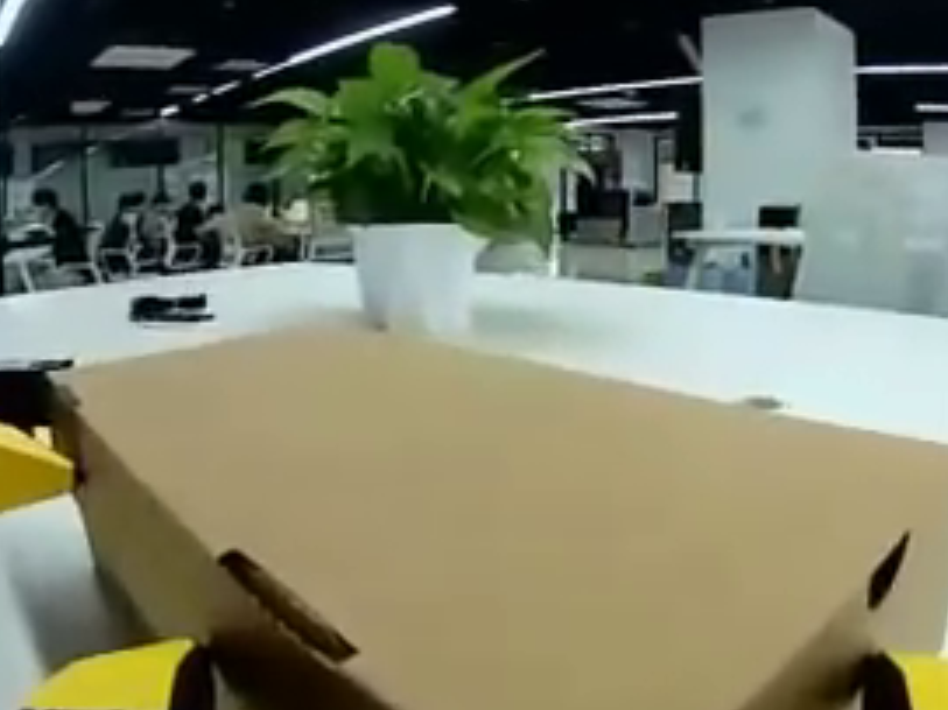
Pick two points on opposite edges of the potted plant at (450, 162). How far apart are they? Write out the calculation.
Actual size ≈ 25.6 cm
Endpoints: (349, 222), (542, 109)
Size in the image = √((542 − 349)² + (222 − 109)²) = 224 px
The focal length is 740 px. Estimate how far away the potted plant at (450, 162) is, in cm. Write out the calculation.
Distance = focal length × actual size / size in the image = 740 × 25.6 / 224 = 84.6 cm
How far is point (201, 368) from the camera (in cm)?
25.8
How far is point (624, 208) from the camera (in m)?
5.405
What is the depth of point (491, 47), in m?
5.367
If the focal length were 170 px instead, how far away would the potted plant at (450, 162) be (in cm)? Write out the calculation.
Distance = focal length × actual size / size in the image = 170 × 25.6 / 224 = 19.4 cm
